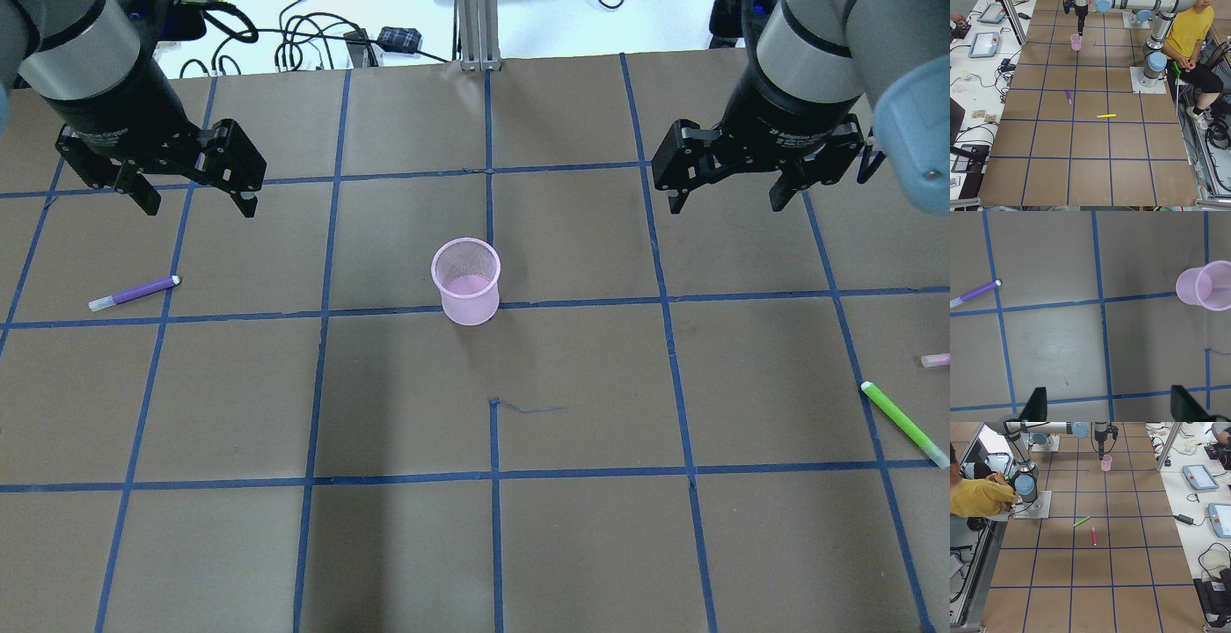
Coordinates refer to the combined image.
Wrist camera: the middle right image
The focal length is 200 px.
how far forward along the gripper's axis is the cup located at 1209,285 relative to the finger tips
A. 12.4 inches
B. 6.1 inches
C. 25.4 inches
A
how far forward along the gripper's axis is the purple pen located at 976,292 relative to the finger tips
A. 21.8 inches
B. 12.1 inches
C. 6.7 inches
B
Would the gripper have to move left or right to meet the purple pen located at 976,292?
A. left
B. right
A
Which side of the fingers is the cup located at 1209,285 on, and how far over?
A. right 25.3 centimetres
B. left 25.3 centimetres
A
